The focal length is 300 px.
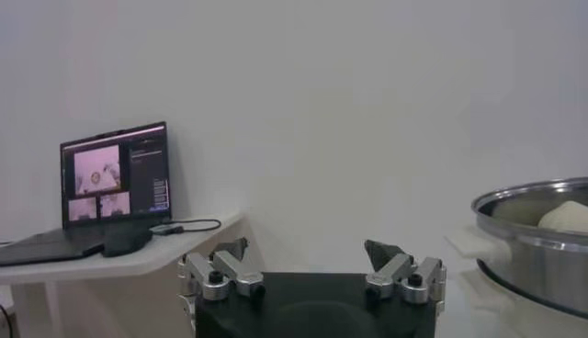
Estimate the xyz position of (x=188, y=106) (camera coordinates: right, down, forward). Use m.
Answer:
(-0.280, -0.168, 0.790)

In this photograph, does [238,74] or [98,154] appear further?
[98,154]

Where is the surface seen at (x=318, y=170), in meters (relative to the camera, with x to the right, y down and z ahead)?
(0.054, 0.000, 0.715)

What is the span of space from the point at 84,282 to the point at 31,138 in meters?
0.472

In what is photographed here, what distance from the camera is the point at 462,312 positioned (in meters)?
0.524

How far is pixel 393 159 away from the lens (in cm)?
67.2

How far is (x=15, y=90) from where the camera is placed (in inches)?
36.79

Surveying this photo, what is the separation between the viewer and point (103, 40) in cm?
84.7

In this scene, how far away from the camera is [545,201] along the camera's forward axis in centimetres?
42.8

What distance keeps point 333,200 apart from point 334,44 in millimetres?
360

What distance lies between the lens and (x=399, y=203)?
2.210ft

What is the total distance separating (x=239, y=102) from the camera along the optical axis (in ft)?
2.480

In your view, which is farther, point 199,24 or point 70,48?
point 70,48

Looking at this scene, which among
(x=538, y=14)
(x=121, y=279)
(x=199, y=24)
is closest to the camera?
(x=538, y=14)

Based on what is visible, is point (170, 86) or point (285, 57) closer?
point (285, 57)

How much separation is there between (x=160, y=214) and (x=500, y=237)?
716 mm

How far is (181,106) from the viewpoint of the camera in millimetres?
796

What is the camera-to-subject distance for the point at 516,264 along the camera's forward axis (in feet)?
0.979

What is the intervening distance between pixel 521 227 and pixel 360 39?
20.77 inches

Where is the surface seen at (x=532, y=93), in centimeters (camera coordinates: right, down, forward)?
(47.2, -15.3, 59.5)

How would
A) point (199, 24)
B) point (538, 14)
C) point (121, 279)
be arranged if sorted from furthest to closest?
1. point (121, 279)
2. point (199, 24)
3. point (538, 14)

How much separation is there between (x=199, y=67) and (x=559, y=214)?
780 mm

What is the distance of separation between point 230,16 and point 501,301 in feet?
2.563
